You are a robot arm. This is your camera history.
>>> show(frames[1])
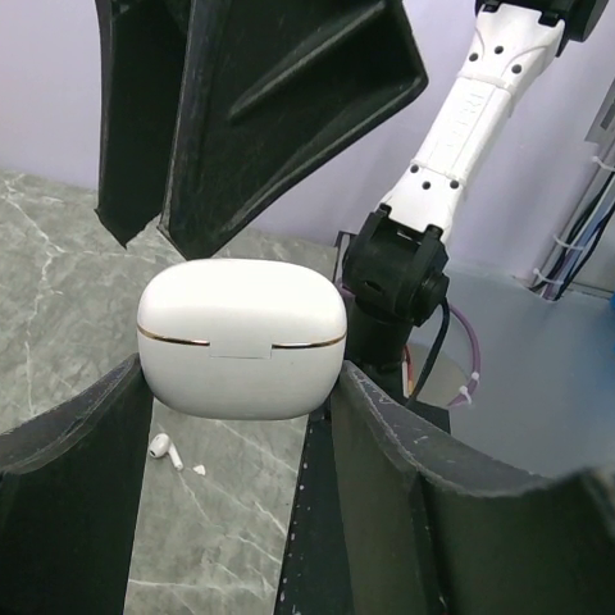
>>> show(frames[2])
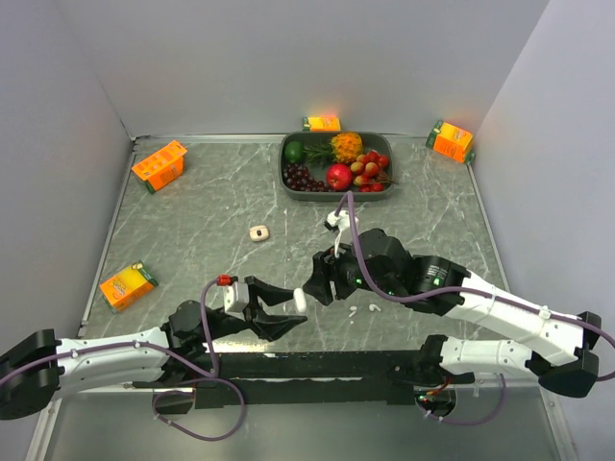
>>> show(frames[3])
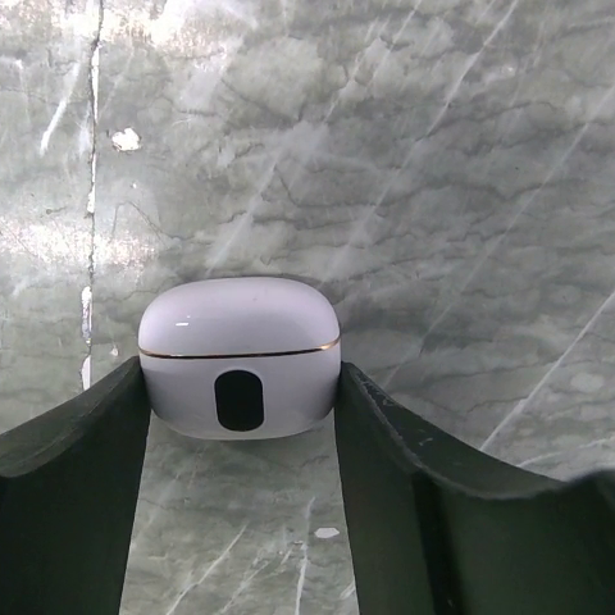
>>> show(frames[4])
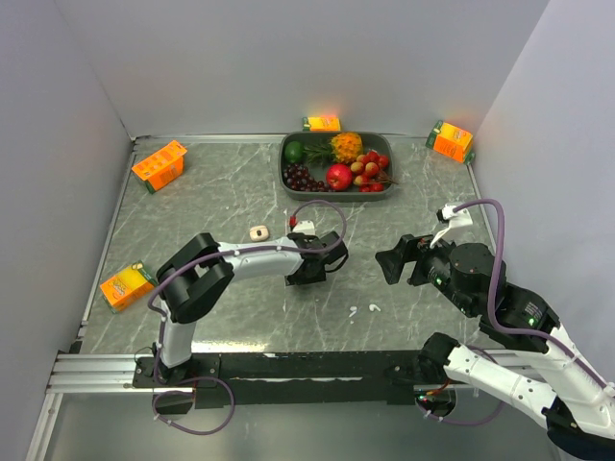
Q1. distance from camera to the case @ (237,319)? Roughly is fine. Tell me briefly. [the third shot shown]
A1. Seen from the camera, the case @ (237,319) lies at a depth of 12 cm.

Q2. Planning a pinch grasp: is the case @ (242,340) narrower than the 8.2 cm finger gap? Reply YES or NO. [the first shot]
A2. YES.

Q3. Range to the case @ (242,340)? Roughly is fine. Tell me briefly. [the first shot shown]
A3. In camera coordinates, the case @ (242,340) has a depth of 12 cm.

